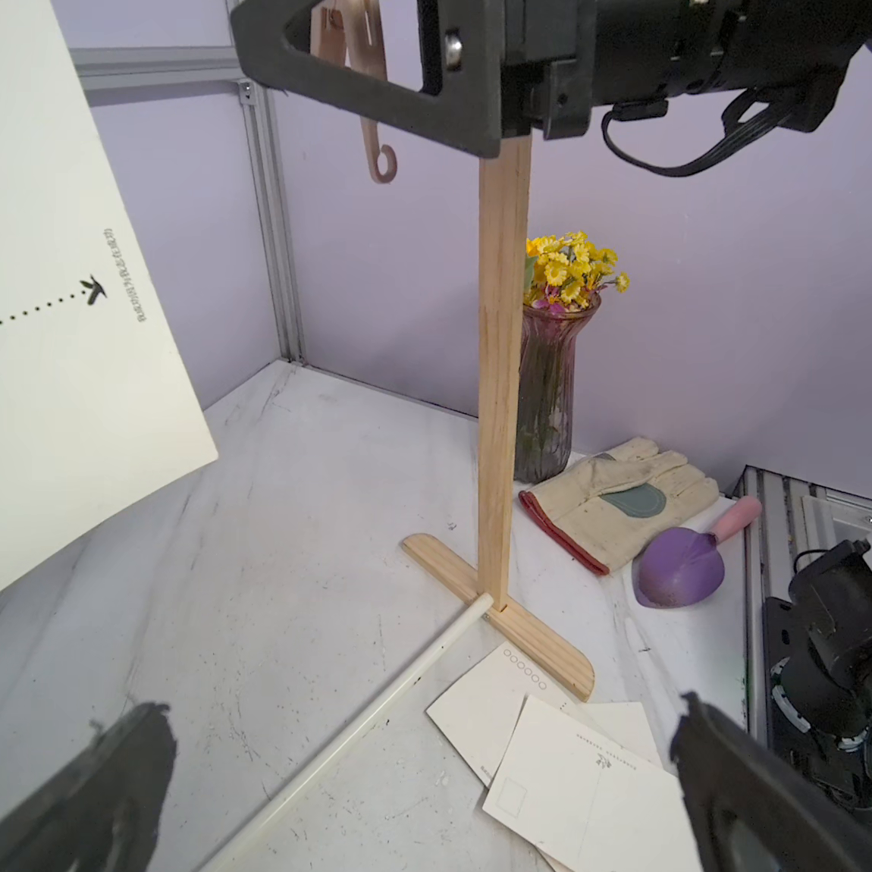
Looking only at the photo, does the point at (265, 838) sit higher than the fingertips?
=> No.
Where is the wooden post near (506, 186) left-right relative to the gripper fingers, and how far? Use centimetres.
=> Right: 4.1 cm.
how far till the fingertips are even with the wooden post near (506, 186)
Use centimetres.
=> About 24.4 cm.
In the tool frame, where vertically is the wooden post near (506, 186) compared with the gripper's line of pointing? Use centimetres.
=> Up: 7.9 cm.
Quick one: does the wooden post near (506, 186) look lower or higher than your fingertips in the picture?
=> Higher.
